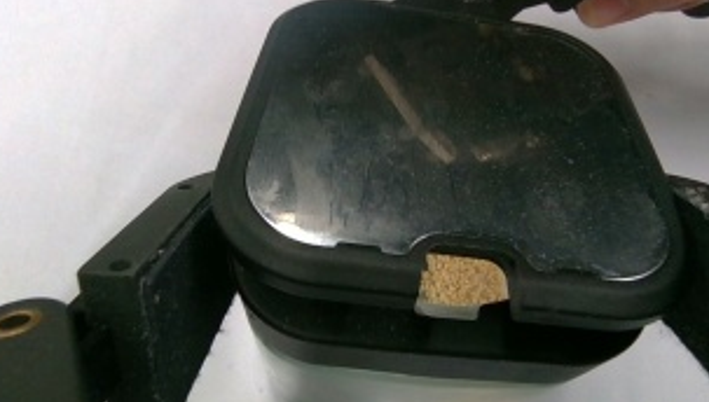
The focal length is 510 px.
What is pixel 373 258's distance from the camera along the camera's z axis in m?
0.069

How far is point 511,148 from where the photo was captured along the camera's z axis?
0.081 metres

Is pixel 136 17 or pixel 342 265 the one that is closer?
pixel 342 265

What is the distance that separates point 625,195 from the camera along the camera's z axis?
0.254 feet

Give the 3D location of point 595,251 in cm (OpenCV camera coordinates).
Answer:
(3.5, 0.7, 7.1)

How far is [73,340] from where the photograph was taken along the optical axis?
6.3 cm

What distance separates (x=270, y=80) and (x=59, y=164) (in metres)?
0.137

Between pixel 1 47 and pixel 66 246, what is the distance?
102 millimetres

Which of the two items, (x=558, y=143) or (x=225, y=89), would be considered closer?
(x=558, y=143)

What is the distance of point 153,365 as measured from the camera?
0.228 feet

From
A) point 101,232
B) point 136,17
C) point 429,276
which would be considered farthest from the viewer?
point 136,17

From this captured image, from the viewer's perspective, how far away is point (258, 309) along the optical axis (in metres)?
0.078

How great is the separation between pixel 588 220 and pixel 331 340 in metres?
0.042

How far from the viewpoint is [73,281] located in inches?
6.54

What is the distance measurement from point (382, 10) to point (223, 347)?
0.364 ft

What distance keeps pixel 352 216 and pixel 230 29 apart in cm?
18.6

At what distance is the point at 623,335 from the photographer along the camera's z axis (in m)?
0.077

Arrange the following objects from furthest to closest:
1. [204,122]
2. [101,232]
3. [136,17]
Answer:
[136,17]
[204,122]
[101,232]

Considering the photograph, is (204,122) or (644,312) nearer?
(644,312)

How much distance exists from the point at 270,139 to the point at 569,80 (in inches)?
2.17

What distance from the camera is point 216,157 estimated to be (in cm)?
19.5

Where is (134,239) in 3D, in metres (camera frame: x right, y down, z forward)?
(-0.032, 0.006, 0.075)

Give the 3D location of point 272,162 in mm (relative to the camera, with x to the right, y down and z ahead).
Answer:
(-12, -6, 77)
